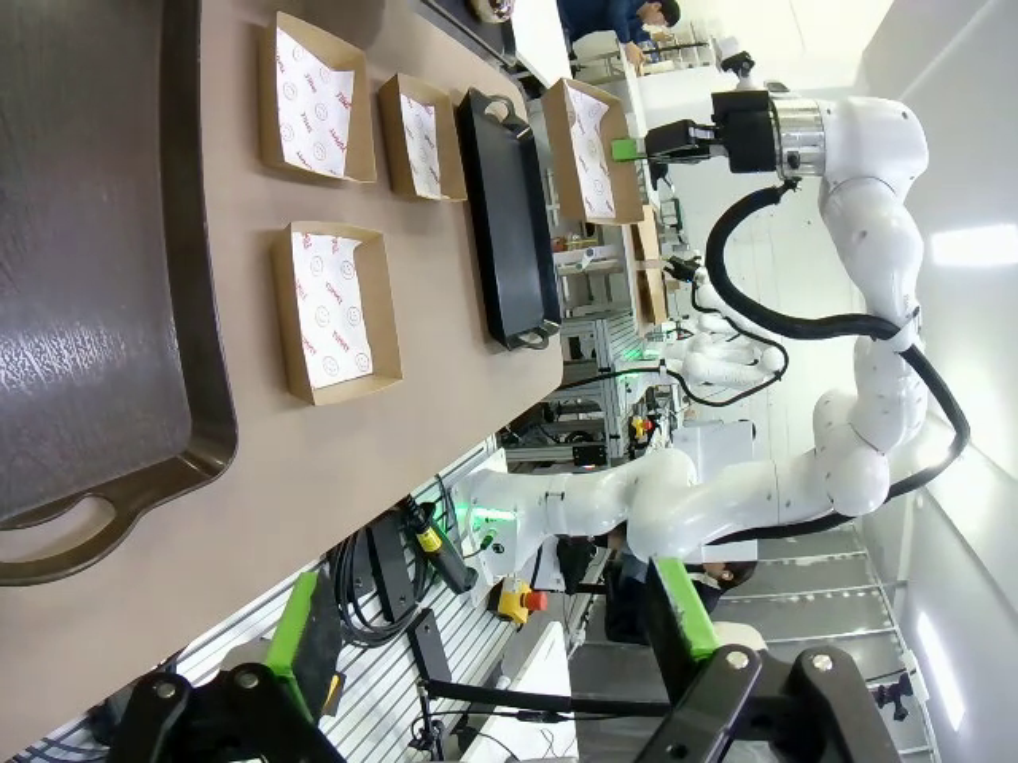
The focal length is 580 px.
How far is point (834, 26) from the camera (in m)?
3.086
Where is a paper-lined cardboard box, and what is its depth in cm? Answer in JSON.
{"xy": [347, 321], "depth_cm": 51.2}
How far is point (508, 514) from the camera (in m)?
0.988
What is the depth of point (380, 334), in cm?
53.3
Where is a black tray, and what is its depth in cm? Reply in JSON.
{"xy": [500, 150], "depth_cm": 88.7}
